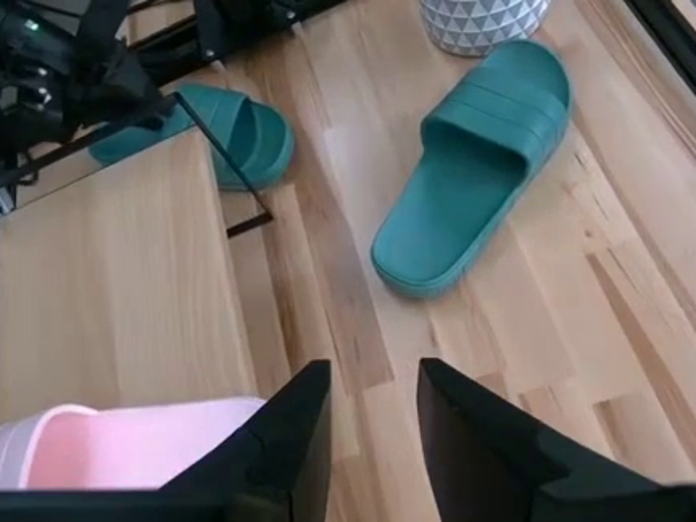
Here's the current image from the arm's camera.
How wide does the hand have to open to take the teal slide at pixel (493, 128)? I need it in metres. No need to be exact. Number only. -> 0.10
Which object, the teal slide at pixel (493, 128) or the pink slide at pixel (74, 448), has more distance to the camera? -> teal slide
